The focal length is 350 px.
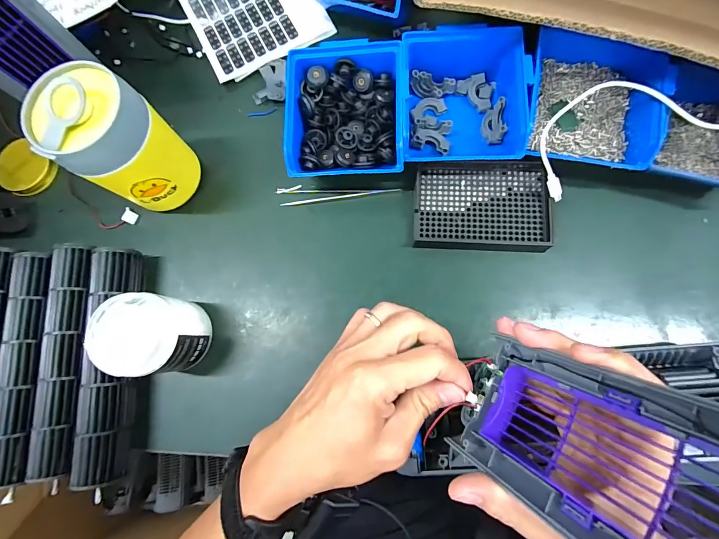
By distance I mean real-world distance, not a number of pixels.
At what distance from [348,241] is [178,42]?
0.357 meters

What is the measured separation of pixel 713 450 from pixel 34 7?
0.581 metres

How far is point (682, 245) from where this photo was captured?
0.348 metres

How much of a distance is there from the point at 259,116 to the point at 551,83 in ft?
1.077

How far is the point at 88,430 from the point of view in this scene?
33.4cm

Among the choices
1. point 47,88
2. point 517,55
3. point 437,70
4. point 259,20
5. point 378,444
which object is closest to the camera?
point 378,444

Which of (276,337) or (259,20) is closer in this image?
(276,337)

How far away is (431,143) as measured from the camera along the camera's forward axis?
385 millimetres

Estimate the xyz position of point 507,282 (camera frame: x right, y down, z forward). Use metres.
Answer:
(0.156, 0.015, 0.362)

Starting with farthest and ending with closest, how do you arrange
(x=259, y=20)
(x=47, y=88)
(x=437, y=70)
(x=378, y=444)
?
(x=259, y=20) → (x=437, y=70) → (x=47, y=88) → (x=378, y=444)

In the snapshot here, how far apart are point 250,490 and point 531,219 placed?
1.112ft

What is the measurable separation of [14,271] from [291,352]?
12.28 inches

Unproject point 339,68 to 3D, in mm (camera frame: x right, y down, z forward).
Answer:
(-20, -207, 363)

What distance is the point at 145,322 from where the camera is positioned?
0.335 meters

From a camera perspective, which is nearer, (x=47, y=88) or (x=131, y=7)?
(x=47, y=88)

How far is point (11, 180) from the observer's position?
17.20 inches

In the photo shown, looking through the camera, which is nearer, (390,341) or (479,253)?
(390,341)

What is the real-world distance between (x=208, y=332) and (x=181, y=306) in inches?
1.51

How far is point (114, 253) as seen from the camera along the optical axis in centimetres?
36.9

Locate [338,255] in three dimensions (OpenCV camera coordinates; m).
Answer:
(-0.023, -0.015, 0.385)

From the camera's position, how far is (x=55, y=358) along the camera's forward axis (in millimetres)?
354

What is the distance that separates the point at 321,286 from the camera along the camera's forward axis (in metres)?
0.377

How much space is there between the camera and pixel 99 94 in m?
0.300
